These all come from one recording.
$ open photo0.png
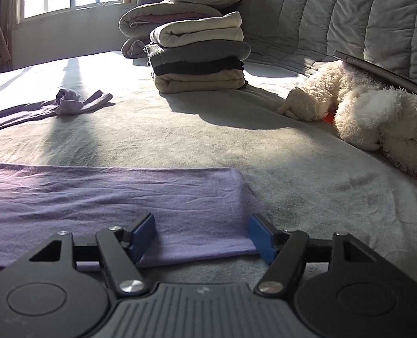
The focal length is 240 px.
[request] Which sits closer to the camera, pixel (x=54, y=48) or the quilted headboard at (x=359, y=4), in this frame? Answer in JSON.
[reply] {"estimate": "quilted headboard at (x=359, y=4)"}
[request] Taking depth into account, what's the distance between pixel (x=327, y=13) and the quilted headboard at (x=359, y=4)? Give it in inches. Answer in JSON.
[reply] {"estimate_in": 4.7}
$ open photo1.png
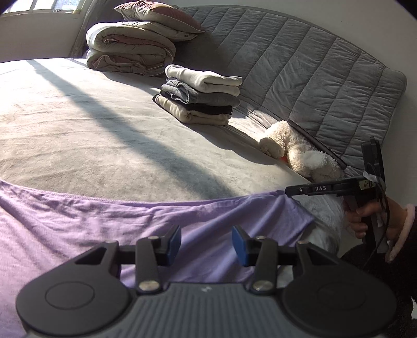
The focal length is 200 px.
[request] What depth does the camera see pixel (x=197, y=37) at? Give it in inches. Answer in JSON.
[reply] {"estimate_in": 38.7}
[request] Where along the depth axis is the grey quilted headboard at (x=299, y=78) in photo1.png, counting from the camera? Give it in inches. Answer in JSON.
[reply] {"estimate_in": 27.1}
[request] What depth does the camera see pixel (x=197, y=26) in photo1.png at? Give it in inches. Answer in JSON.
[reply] {"estimate_in": 36.6}
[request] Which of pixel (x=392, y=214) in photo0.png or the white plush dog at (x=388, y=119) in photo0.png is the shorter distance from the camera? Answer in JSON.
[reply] {"estimate": "pixel (x=392, y=214) in photo0.png"}
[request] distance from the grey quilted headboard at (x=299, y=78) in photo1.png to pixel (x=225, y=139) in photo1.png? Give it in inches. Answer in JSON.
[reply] {"estimate_in": 20.7}
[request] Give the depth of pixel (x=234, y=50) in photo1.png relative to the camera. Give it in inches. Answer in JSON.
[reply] {"estimate_in": 33.6}
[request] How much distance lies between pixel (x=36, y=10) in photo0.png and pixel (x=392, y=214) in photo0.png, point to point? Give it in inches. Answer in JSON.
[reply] {"estimate_in": 125.3}
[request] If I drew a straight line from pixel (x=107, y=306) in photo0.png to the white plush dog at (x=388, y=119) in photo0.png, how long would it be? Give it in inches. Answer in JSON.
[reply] {"estimate_in": 12.0}
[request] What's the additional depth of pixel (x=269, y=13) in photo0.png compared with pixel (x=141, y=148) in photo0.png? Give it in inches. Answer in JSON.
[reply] {"estimate_in": 21.0}
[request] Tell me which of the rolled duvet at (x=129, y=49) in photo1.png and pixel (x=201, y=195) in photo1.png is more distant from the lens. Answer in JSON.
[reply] {"estimate": "rolled duvet at (x=129, y=49) in photo1.png"}
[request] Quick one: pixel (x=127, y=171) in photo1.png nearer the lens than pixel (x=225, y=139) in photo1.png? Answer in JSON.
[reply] {"estimate": true}
